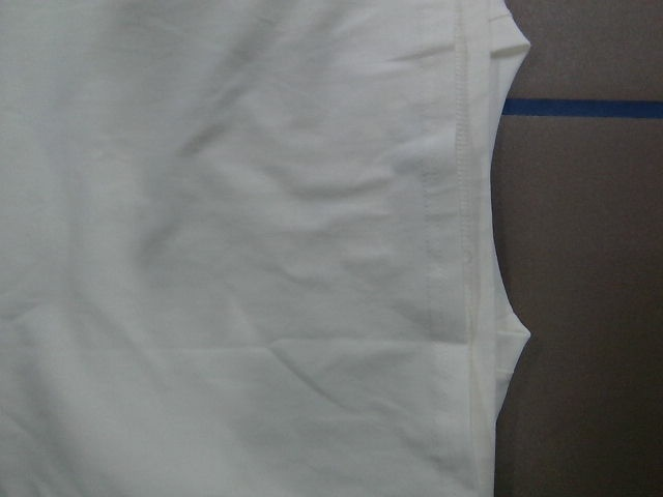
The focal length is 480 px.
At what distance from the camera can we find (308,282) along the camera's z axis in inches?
10.97

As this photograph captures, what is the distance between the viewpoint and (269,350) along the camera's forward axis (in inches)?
10.93

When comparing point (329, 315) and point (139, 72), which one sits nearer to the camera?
point (329, 315)

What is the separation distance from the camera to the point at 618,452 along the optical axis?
255 mm

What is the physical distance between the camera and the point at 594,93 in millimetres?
273

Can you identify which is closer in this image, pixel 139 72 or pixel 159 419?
pixel 159 419

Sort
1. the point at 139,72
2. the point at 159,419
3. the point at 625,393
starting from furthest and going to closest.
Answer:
the point at 139,72, the point at 159,419, the point at 625,393

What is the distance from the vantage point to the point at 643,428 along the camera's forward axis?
25.4 centimetres

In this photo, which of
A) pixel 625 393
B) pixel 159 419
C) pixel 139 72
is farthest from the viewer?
pixel 139 72

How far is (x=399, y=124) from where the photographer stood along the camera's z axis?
282mm

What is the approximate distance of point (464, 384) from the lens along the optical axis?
10.39 inches

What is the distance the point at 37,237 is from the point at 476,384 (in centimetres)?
28.3

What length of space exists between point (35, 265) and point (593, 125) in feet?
1.142

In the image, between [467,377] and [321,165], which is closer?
[467,377]

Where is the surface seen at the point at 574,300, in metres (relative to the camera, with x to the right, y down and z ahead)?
(0.133, 0.030, 0.264)

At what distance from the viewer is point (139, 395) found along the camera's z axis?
0.922ft

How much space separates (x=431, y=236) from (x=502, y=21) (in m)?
0.132

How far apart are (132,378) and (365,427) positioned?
13.9 cm

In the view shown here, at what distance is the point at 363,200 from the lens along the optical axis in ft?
0.922

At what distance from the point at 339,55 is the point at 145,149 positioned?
0.133 m

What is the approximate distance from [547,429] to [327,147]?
0.201 m

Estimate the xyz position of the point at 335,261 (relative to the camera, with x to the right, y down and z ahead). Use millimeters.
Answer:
(1, 8, 278)

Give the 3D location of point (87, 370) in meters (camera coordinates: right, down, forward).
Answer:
(-0.147, 0.074, 0.288)
